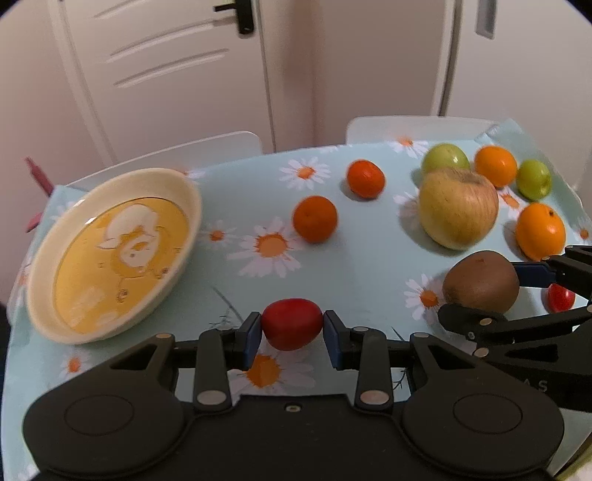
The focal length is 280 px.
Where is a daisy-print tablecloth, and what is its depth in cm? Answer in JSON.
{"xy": [352, 259], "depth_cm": 21.6}
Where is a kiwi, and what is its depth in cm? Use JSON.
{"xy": [481, 285], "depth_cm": 14.8}
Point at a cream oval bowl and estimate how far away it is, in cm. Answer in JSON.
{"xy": [187, 196], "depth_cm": 23.8}
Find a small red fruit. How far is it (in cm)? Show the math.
Position in the image: (292, 335)
Opposite edges: (264, 333), (322, 312)
Apparent size = √((322 - 264)² + (333 - 312)²) = 62 px
True size ≈ 3.3 cm
Depth = focal length · true size / apparent size = 280 · 3.3 / 62 = 14.9 cm
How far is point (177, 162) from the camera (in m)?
0.293
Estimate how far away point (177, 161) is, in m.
0.292
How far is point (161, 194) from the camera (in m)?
0.266
